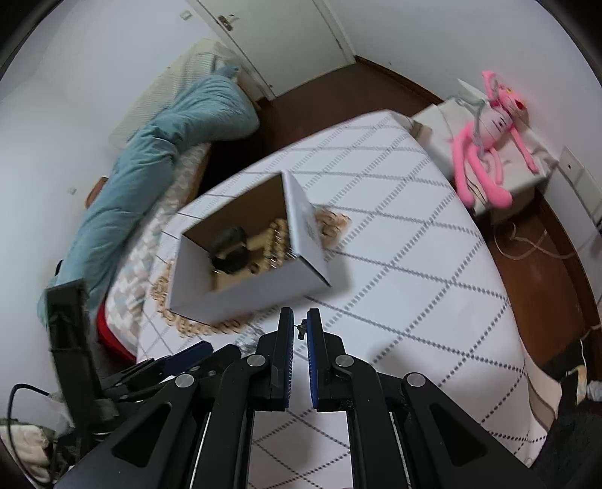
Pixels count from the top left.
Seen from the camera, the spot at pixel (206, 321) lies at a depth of 27 centimetres.
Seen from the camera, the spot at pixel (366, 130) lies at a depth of 33 centimetres.
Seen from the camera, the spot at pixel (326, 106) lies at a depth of 135 centimetres.
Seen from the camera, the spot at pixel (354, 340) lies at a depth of 20 centimetres.
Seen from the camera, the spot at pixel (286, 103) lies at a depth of 168 centimetres.
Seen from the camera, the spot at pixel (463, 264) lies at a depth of 18 centimetres.
